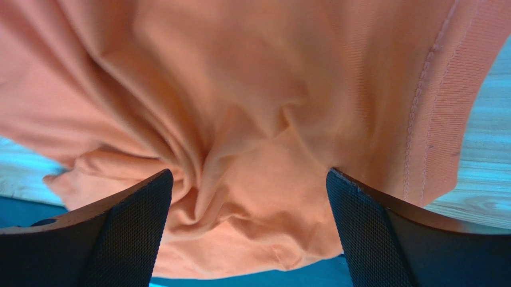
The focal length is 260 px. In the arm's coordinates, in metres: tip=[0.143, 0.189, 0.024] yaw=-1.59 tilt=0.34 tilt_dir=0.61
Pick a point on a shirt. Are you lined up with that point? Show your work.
Shirt: pixel (252, 150)
Going straight down, the gripper lands at: (255, 158)
Offset right in the image ≈ -0.001 m
Offset up in the image ≈ 0.007 m
Image right, in the arm's axes = (cos(yaw), sin(yaw)) = (cos(-1.59), sin(-1.59)) = (-0.019, -1.000)
Image up, in the arm's axes = (-sin(yaw), cos(yaw)) = (1.000, -0.019)
Move = offset right × image right + offset up × image up = -0.001 × (-0.019, -1.000) + 0.007 × (1.000, -0.019) = (0.007, 0.001) m
Target = tip + move = (0.143, 0.189) + (0.007, 0.001) = (0.150, 0.190) m
Length of the move = √(0.007² + 0.001²) = 0.007 m
Lined up (within 0.02 m)? 0.007 < 0.02, so yes
